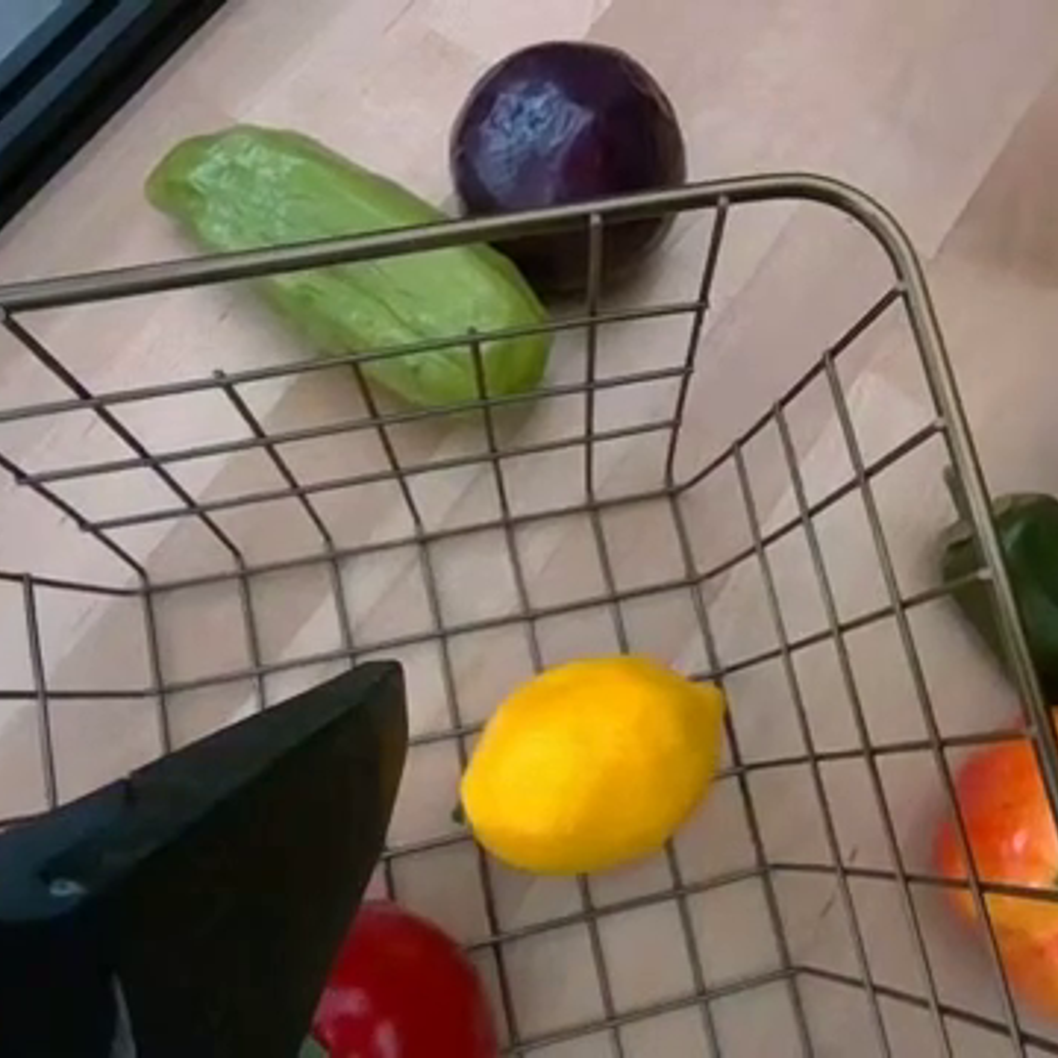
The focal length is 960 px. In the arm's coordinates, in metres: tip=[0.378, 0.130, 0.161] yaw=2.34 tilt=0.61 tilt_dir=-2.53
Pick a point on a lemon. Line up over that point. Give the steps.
Lemon: at (589, 768)
Spot straight below the gripper: (657, 749)
Error right in the picture ~ -0.018 m
Error up in the picture ~ -0.005 m
Picture right, in the arm's axes = (cos(yaw), sin(yaw)) = (cos(2.34), sin(2.34)) = (-0.696, 0.718)
Picture up, in the arm's axes = (-sin(yaw), cos(yaw)) = (-0.718, -0.696)
Move = error right * picture right + error up * picture up = -0.018 * (-0.696, 0.718) + (-0.005) * (-0.718, -0.696) = (0.016, -0.009) m
Goal = tip + move = (0.378, 0.130) + (0.016, -0.009) = (0.394, 0.121) m
Length of the move = sqrt(0.016**2 + (-0.009)**2) = 0.018 m
Lined up before the move (within 0.02 m)? 0.018 < 0.02, so yes
